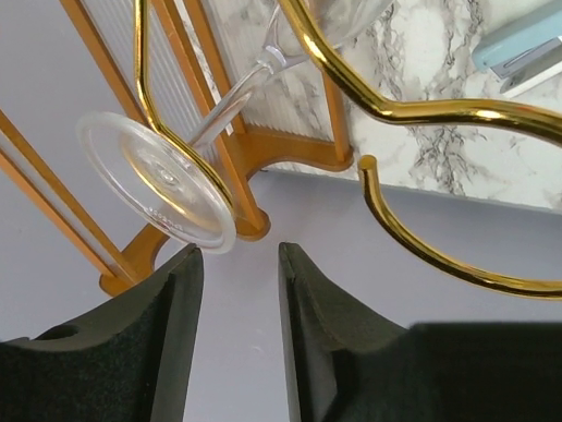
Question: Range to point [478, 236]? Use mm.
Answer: Approximately 512 millimetres.

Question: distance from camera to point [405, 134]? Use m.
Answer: Looks like 0.484 metres.

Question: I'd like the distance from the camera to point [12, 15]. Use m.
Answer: Around 0.466 metres.

